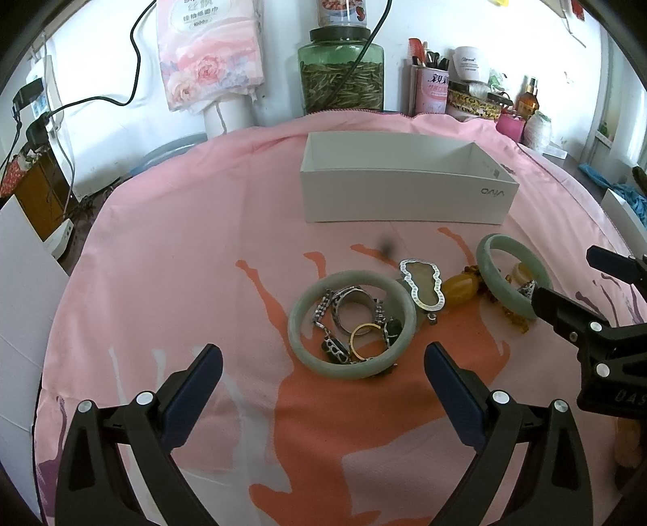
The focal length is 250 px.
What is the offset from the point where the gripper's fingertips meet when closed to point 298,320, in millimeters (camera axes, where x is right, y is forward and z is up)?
(-14, 4, 10)

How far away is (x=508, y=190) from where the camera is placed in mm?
158

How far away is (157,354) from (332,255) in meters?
0.14

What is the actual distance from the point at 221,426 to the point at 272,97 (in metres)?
0.43

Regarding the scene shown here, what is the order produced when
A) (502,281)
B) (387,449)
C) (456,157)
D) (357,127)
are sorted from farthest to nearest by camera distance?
(357,127) → (456,157) → (502,281) → (387,449)

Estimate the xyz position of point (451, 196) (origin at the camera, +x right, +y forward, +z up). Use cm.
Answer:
(9.8, 16.7, 6.0)

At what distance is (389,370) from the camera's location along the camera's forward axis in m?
0.12

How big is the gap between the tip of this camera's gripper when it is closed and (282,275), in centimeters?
5.6

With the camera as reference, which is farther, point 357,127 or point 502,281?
point 357,127

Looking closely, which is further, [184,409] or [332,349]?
[332,349]

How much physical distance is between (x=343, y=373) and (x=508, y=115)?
0.52 metres

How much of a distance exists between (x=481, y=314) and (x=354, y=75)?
1.024 ft

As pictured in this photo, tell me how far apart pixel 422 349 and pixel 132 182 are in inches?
14.33

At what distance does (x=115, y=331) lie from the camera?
13.7 cm

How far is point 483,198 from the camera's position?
6.46 inches

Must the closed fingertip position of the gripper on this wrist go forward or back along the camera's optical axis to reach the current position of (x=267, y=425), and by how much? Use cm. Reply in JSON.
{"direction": "back", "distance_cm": 2.7}

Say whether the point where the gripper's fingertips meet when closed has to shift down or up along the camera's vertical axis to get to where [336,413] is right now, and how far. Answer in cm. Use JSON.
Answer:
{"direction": "down", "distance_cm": 3.2}

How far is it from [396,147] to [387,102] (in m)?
0.23

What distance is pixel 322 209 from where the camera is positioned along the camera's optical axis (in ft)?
0.61

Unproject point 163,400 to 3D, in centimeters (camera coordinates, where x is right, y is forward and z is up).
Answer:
(-5.4, 6.3, -4.2)

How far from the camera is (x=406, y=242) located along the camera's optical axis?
0.584 ft

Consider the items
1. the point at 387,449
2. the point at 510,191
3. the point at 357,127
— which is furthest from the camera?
the point at 357,127

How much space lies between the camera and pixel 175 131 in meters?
0.33

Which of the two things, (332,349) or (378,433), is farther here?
(332,349)

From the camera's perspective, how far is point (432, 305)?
0.417 feet

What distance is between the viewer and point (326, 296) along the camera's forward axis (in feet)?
0.48

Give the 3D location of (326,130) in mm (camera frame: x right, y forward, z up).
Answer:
(2, 264, 175)
